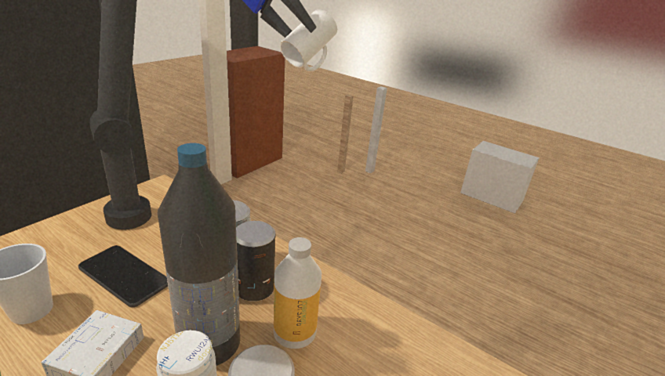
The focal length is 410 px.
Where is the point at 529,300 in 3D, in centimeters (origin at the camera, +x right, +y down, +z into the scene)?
(98.9, 56.5, 205.4)

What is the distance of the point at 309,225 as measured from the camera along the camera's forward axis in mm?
2446

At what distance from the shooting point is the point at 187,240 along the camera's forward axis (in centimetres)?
45.4

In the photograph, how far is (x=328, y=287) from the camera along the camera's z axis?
2.357 feet

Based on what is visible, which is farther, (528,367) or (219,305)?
(528,367)

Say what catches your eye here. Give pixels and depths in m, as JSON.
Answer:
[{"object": "mug", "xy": [309, 41], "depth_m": 0.826}, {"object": "bottle", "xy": [296, 296], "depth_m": 0.550}, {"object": "can", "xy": [256, 260], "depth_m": 0.628}, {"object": "cup", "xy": [26, 287], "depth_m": 0.567}]

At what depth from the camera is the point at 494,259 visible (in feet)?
7.602

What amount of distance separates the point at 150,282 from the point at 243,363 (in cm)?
24.8

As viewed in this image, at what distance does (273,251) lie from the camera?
2.124 ft

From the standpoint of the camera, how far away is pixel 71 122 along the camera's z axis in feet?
3.197

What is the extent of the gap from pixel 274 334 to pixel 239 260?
12.4 centimetres

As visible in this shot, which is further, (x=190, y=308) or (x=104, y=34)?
(x=104, y=34)

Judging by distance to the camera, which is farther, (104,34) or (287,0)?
(287,0)

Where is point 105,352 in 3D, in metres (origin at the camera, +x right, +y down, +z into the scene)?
(-0.298, 0.216, 0.537)

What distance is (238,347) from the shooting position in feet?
1.950

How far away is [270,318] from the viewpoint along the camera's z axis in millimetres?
648

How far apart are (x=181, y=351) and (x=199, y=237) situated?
0.419 feet

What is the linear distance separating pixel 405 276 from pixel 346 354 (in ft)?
5.184
